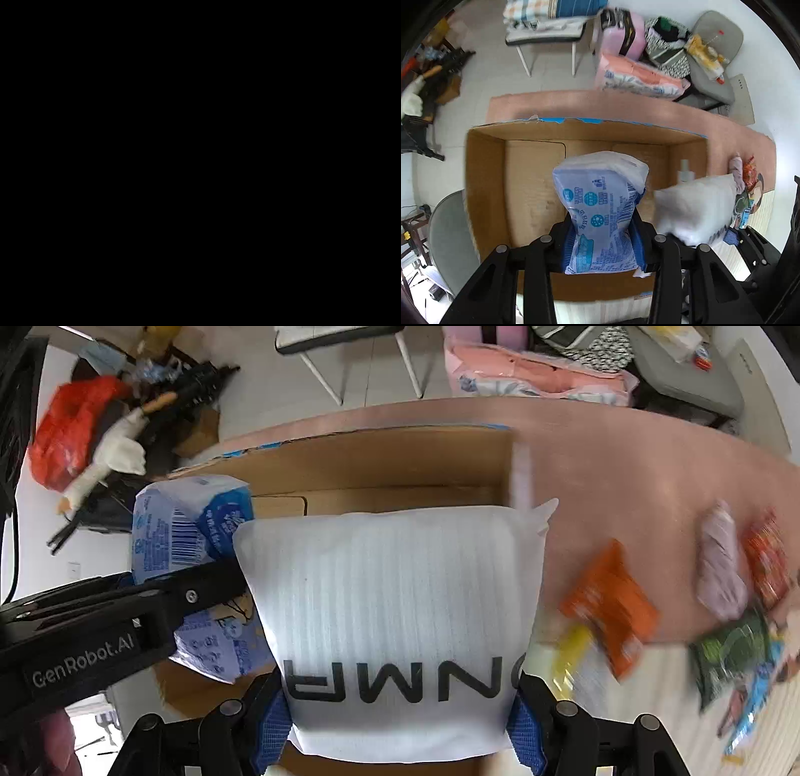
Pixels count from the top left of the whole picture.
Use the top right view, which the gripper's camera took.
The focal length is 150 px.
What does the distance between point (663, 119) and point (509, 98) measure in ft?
1.03

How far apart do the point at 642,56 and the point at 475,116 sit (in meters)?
1.25

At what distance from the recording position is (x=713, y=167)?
0.31 metres

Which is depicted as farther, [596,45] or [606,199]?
[596,45]

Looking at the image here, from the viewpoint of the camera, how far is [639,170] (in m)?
0.12

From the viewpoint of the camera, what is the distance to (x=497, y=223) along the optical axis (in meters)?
0.21

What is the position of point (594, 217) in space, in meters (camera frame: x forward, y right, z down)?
(0.097, -0.004, 0.031)

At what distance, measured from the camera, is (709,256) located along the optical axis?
2.11 inches

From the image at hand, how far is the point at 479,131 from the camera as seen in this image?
153 mm

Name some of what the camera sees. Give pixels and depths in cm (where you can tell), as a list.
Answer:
- open cardboard box [485,189]: 18.5 cm
- pink table [625,104]: 27.1 cm
- pink suitcase [625,34]

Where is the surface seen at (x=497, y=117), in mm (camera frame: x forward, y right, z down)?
(234, -202, -102)

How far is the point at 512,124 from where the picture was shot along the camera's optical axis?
148 millimetres

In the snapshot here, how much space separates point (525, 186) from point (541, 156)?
2.39 inches

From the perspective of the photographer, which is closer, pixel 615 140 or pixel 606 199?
pixel 606 199

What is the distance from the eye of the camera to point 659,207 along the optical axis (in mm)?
109

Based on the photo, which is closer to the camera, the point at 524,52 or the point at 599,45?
the point at 599,45

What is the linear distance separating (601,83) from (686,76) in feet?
1.67

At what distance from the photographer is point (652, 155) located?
0.898ft
